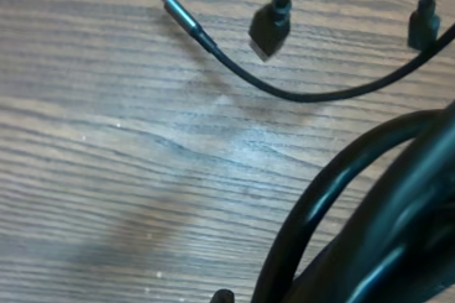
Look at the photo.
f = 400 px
### Determine whether the small black plug at (270, 25) is narrower than 4.1 cm.
yes

### What's the end-to-end length of the small black plug at (270, 25)?
3.6 cm

### Please tell me the depth of the small black plug at (270, 25) as seen from the camera.
25.8 cm

### Need depth of the silver-tipped plug at (173, 9) from the camera.
24.2 cm

